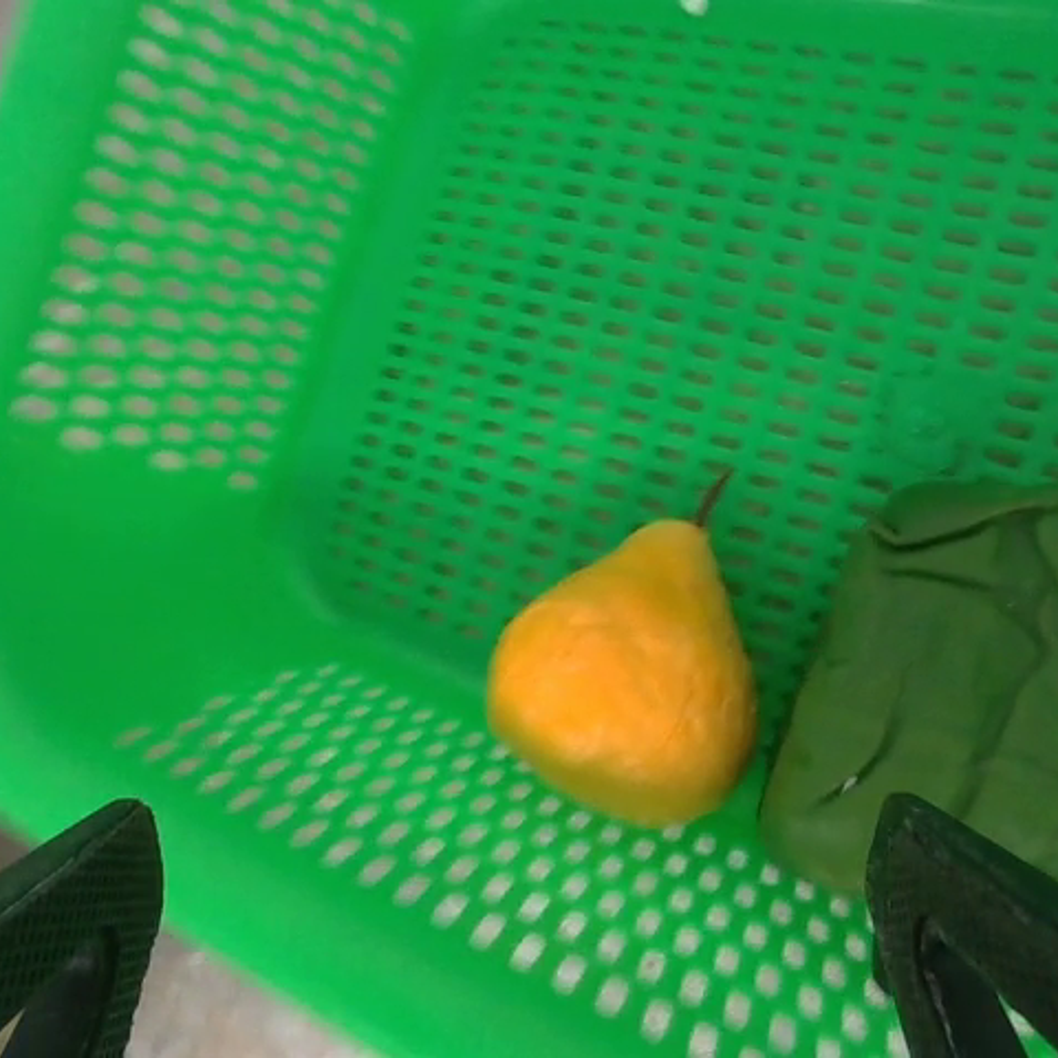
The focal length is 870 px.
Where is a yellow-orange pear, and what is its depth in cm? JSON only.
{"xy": [624, 673], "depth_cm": 16.2}
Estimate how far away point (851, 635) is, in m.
0.143
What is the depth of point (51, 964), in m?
0.074
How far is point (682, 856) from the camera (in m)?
0.170
